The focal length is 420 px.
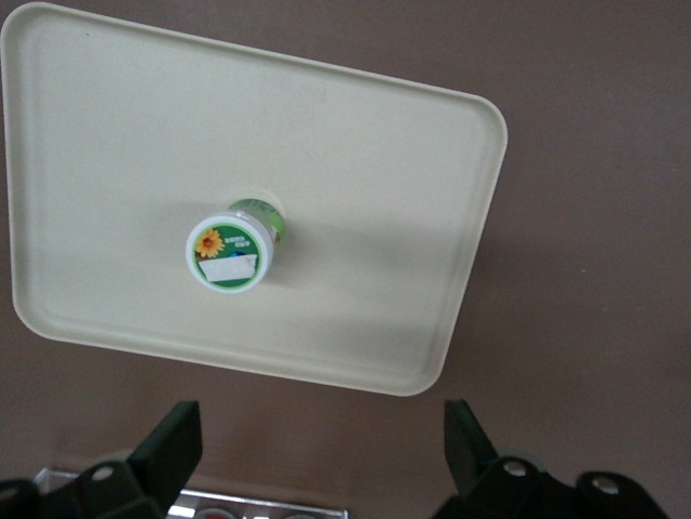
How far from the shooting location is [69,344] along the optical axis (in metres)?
0.38

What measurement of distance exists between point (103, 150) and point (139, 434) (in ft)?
0.90

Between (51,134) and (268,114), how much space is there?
0.17 metres

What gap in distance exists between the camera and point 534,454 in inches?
16.84

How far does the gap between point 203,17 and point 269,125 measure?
0.292 ft

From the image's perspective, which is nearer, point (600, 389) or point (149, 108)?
point (149, 108)

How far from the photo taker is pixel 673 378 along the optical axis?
40.4cm

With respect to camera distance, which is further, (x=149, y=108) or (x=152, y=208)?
(x=152, y=208)

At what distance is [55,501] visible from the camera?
94mm

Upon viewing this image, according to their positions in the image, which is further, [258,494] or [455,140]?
[258,494]

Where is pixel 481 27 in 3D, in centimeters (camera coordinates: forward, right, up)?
(31.0, 9.8, 17.5)

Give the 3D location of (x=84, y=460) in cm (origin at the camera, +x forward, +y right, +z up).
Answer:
(41.8, -27.0, -20.3)

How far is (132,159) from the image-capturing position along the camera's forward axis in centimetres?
33.2

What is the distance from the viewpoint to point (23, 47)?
304mm

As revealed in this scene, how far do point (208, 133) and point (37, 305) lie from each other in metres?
0.22

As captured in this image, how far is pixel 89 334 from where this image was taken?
376 mm

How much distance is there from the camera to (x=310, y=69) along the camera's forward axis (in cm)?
31.5

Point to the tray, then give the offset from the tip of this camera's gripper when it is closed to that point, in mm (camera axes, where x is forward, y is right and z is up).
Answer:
[367, 150], offset (179, 23, 141)
